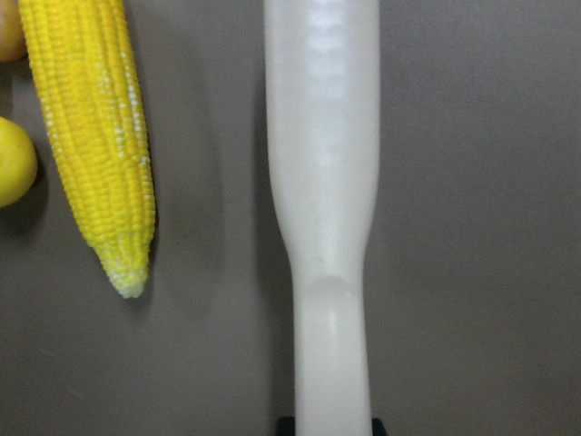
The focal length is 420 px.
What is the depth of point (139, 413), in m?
0.267
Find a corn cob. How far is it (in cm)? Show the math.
Location: (77, 38)
Opposite edges: (53, 153), (146, 135)
Span in pixels = sqrt((146 - 53)^2 + (153 - 135)^2) = 95 px
True span ≈ 5.0 cm
Distance = focal length * true span / span in pixels = 420 * 5.0 / 95 = 22.1 cm
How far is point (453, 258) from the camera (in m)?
0.229
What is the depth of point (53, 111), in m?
0.221
